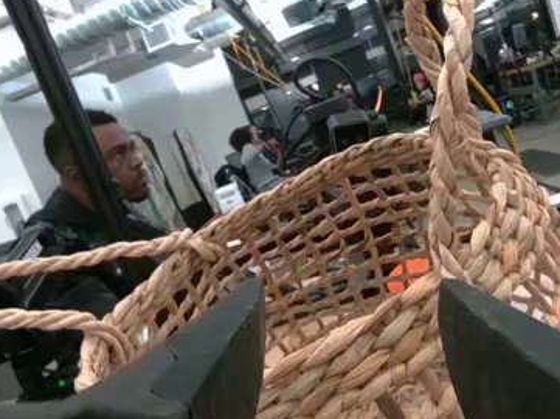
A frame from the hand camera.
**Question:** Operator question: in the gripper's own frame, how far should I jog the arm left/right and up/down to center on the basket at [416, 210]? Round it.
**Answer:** 3 in right, then 4 in down

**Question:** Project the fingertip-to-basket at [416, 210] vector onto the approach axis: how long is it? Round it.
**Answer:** 12 in

